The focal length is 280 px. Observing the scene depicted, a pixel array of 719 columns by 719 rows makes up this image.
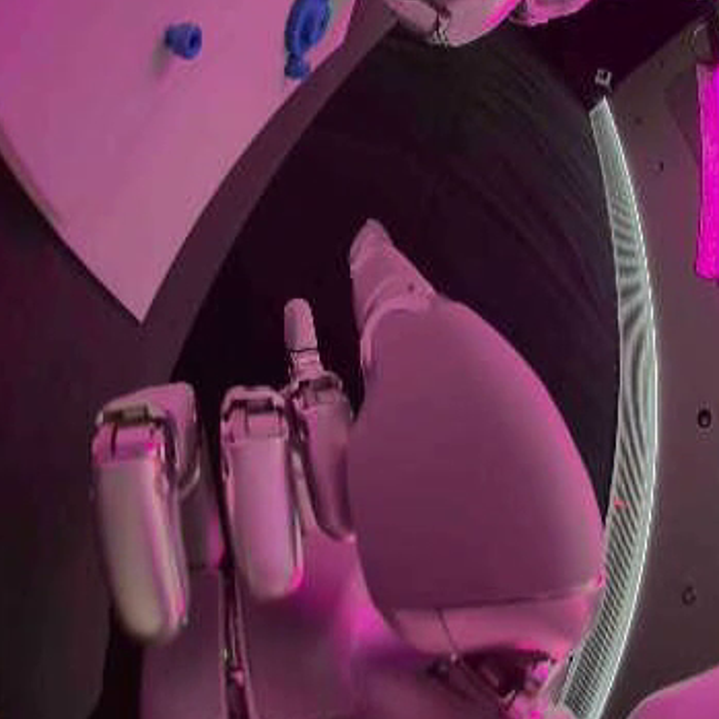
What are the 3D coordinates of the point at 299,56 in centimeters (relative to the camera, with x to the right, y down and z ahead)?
(-6.0, -22.9, 20.0)

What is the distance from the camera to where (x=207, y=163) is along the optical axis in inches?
7.11

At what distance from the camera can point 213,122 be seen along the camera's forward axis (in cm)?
15.8

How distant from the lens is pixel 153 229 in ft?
0.500

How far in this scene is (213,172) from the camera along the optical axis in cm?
19.6

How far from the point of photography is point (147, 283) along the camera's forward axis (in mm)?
171

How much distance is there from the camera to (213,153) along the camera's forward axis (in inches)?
7.13

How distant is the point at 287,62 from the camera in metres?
0.202

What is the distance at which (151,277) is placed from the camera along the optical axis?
0.570 feet

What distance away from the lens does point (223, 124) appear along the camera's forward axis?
0.173 m

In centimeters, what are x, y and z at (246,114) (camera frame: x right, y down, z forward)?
(-10.1, -17.0, 19.5)
